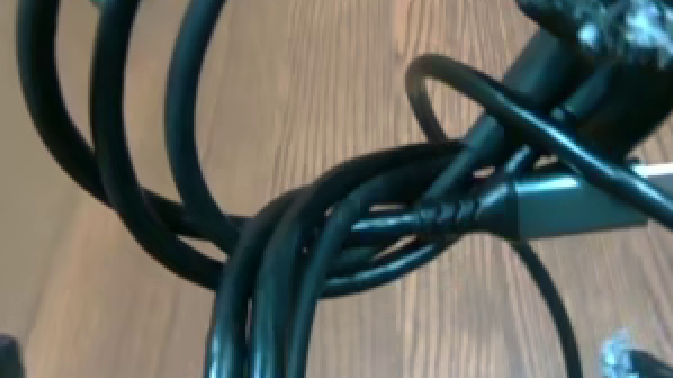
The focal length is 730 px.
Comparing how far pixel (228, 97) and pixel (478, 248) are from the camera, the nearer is pixel (478, 248).
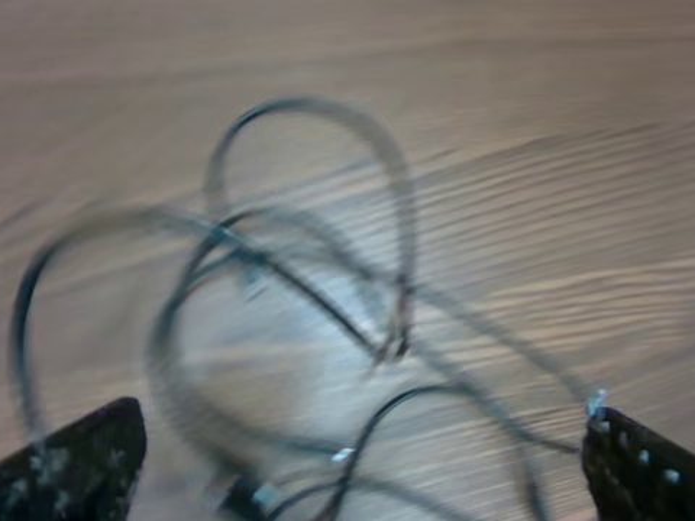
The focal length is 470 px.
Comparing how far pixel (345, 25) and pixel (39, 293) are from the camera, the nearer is pixel (39, 293).
